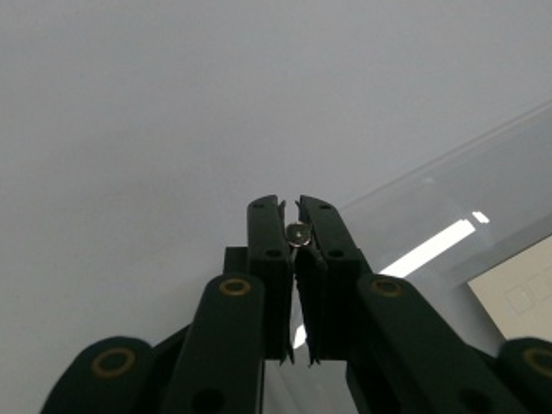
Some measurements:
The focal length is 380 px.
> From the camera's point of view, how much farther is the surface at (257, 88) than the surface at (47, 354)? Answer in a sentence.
Along the depth axis, the surface at (257, 88) lies beyond the surface at (47, 354) by 41 mm.
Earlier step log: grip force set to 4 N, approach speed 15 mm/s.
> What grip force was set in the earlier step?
The grip force was set to 4 N.
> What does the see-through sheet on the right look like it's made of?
Clear plastic or glass
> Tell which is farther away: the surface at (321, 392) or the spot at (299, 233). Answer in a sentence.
Given the surface at (321, 392) and the spot at (299, 233), the farther one from the lens is the surface at (321, 392).
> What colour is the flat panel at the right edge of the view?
It's a pale cream or beige.
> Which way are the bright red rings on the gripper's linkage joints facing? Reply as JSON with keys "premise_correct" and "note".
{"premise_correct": false, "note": "The rings on the linkage joints are brass or gold coloured, not bright red; they face the camera."}
